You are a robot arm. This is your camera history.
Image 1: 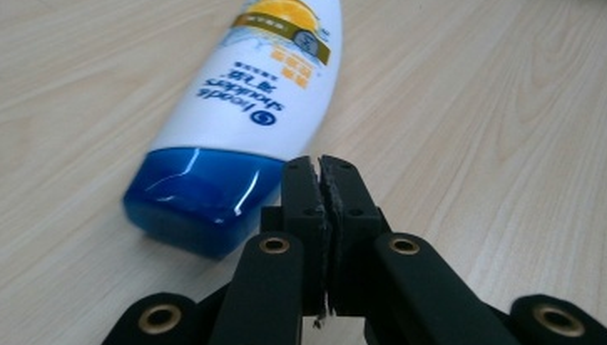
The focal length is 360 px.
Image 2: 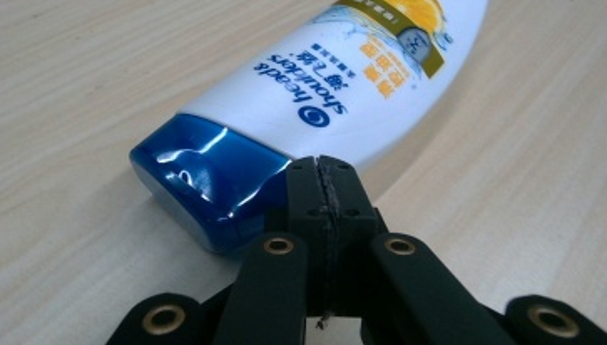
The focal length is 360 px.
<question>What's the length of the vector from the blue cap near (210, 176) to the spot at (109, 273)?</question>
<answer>around 4.8 cm</answer>
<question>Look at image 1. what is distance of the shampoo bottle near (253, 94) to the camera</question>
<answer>around 14.6 cm</answer>
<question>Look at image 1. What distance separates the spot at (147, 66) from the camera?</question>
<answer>around 19.2 cm</answer>
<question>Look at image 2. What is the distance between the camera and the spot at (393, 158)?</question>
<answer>around 15.4 cm</answer>
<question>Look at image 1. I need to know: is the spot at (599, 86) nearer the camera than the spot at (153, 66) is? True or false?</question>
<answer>false</answer>
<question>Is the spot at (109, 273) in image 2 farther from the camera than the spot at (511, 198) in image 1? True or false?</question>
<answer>false</answer>
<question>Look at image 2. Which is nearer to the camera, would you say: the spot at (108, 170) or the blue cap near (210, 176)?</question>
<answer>the blue cap near (210, 176)</answer>
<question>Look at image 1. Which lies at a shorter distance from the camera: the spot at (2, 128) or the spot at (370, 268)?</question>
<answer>the spot at (370, 268)</answer>
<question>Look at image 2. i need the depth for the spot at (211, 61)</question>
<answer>around 16.6 cm</answer>
